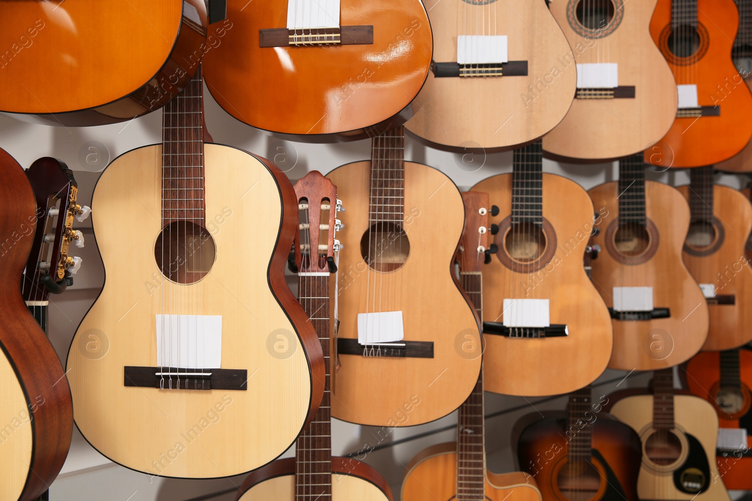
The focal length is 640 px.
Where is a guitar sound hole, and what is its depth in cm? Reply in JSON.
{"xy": [184, 251], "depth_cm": 95.9}
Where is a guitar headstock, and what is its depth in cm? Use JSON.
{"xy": [53, 229], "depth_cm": 84.7}
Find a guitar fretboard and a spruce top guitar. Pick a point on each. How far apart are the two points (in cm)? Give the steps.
Guitar fretboard: at (183, 155), depth ≈ 92.1 cm
Spruce top guitar: at (194, 311), depth ≈ 90.6 cm
Offset across the image ≈ 22.2 cm
Depth offset = 92.1 - 90.6 = 1.5 cm
Distance = √(offset across the image² + depth offset²) = √(22.2² + 1.5²) = 22.3 cm
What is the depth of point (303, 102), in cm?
97.3
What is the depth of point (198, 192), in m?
0.915
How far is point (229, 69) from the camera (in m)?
0.992
